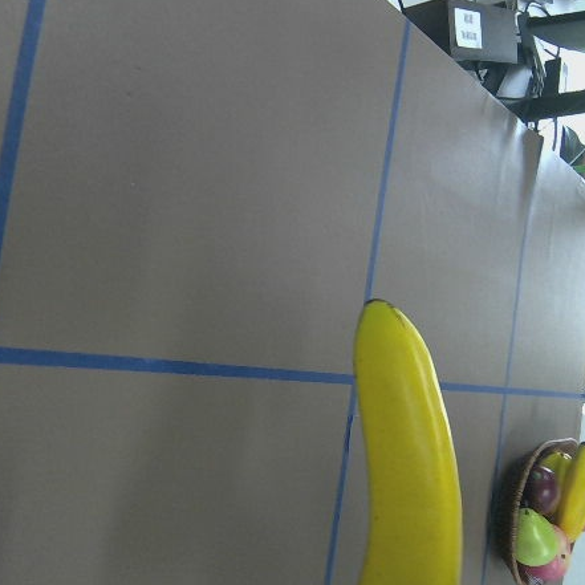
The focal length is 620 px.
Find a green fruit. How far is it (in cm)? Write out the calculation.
Position in the image: (536, 533)
Opposite edges: (537, 512), (537, 565)
Span in pixels = 565 - 512 = 53 px
Actual span ≈ 7.3 cm
Distance = focal length * actual span / span in pixels = 620 * 7.3 / 53 = 85.4 cm
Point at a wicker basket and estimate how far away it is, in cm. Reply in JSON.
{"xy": [510, 498], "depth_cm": 91.7}
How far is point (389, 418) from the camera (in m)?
0.267
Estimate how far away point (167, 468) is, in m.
0.465
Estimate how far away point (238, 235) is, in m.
0.507
